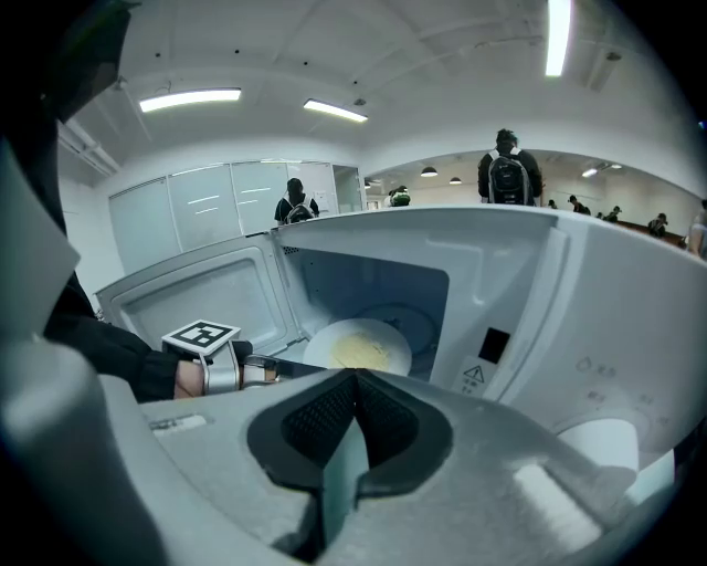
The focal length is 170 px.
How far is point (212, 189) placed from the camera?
2.032 m

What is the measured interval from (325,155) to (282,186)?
52.50 inches

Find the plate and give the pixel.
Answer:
(357, 345)

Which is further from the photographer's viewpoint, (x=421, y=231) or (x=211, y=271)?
(x=211, y=271)

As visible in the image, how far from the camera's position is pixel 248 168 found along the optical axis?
232.3 centimetres

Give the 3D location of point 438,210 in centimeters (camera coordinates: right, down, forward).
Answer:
(4.0, -3.6, 7.2)

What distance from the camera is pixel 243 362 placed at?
14.9cm

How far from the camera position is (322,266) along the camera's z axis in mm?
356

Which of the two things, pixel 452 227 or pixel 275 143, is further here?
pixel 275 143

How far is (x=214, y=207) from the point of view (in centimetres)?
213.7

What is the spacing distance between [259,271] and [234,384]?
205mm

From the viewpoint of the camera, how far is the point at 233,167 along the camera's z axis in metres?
2.150

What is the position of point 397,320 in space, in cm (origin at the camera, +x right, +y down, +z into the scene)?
(8.5, 7.2, 33.3)

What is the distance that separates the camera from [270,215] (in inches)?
112.16

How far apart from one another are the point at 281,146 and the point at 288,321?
3.861 meters

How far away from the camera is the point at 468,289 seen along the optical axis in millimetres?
74

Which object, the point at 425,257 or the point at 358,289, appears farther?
the point at 358,289

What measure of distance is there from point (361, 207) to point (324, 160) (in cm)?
160.4
